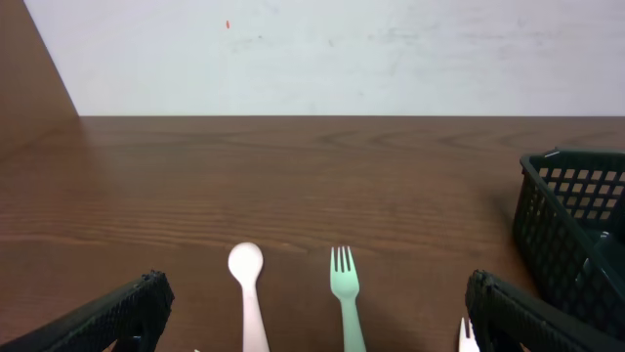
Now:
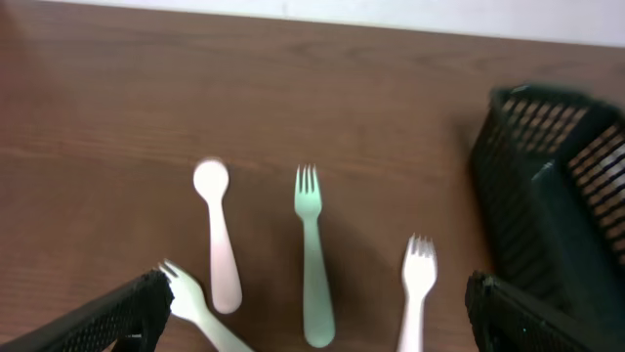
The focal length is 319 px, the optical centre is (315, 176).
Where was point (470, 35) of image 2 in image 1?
[489, 116]
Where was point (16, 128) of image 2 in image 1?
[73, 219]
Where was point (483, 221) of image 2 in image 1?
[544, 298]
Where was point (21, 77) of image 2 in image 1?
[85, 176]
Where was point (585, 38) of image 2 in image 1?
[608, 110]
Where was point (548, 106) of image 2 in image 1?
[587, 170]
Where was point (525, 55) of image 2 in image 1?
[550, 129]
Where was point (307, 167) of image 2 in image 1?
[341, 246]
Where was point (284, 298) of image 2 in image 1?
out of view
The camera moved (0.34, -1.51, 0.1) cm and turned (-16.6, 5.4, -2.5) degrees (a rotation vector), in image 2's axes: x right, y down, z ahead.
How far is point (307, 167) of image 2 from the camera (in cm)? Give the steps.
Match in image 1: (341, 246)
Lens distortion: small
Corrected for the turn = (341, 246) rotated by (16.6, -5.4, 2.5) degrees = (309, 153)
Parallax in y = 153 − 167 = -14 px
Pixels from centre = 153 − 176 = -23 px
Depth = (focal length × move down − pixels from centre × move ahead) ÷ parallax = (319 × (-1.51) − (-23) × 0.1) ÷ (-14) = (-481.69 − (-2.3)) ÷ (-14) = -479.39 ÷ (-14) = 34.2 cm
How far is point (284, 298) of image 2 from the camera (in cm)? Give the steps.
Match in image 1: out of view, so can't triangulate
Estimated depth ≈ 25.0 cm
